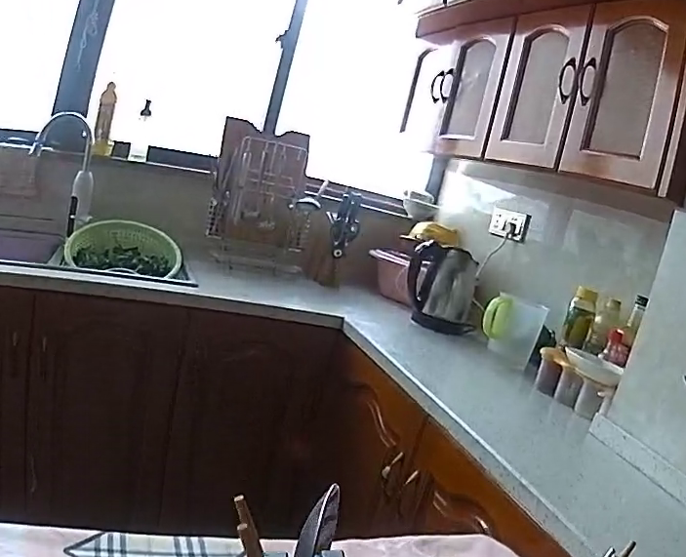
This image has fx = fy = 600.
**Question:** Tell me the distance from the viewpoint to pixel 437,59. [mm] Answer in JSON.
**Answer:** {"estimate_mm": 1920}

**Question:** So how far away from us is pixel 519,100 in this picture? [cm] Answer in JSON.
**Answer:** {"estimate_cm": 150.6}

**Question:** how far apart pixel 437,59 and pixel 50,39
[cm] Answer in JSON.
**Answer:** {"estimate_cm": 126.2}

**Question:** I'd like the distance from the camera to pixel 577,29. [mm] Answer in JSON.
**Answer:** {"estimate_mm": 1304}

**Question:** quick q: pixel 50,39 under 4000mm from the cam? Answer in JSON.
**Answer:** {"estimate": true}

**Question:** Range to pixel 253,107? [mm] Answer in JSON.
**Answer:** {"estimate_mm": 1995}

